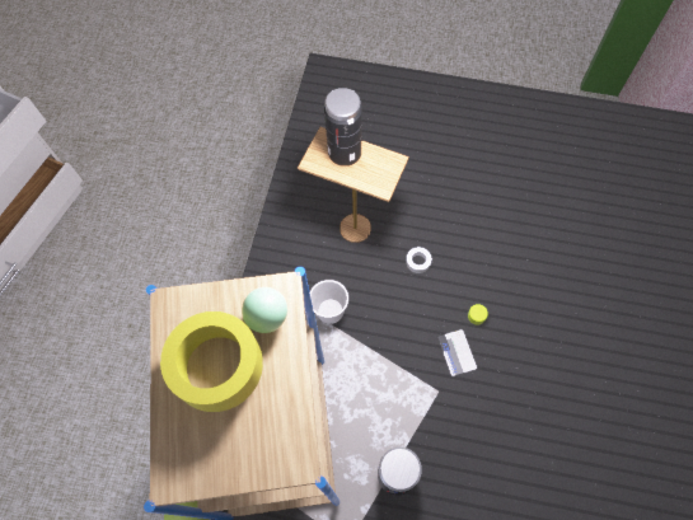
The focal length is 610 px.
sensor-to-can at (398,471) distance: 41.1 inches.
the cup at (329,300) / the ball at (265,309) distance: 21.8 inches.
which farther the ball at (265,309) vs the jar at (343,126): The jar.
